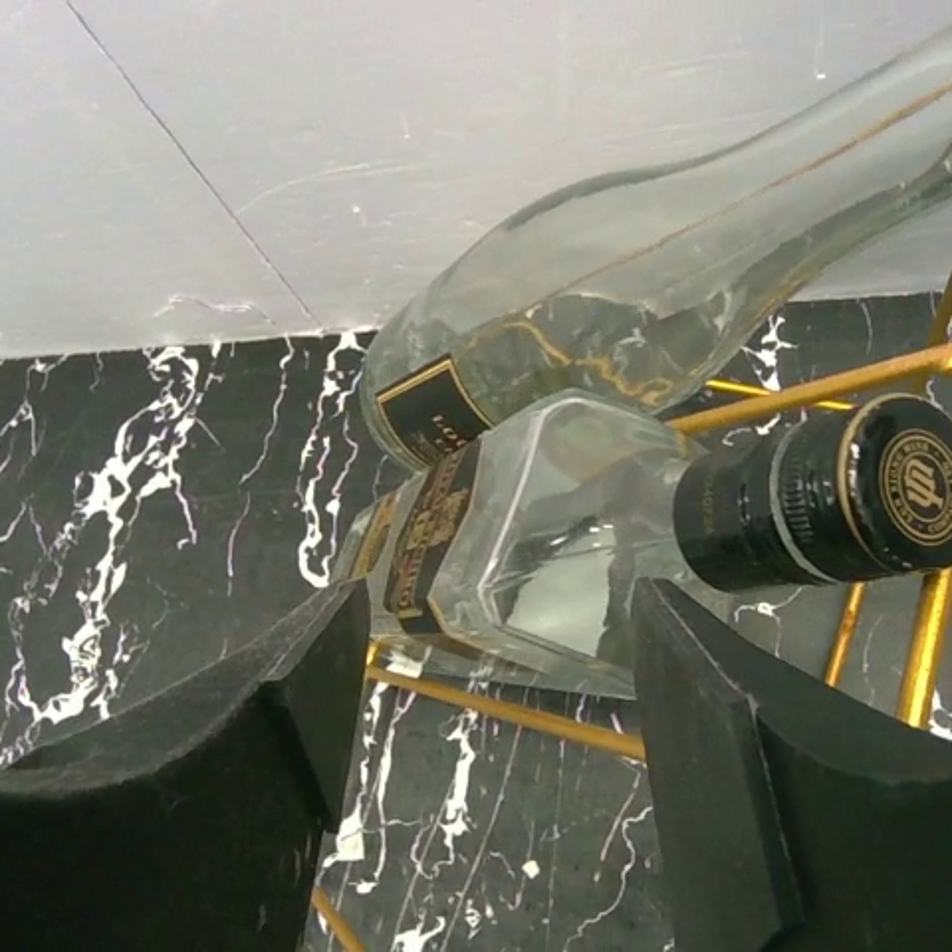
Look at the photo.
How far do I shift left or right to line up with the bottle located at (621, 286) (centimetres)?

right: 4.0

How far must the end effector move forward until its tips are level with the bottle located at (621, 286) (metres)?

0.109

